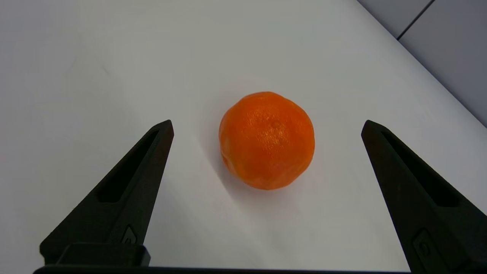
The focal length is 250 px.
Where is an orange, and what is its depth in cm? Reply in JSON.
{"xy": [266, 134], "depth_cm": 17.6}
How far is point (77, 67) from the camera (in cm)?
25.6
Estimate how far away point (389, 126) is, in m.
0.279
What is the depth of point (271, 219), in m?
0.216
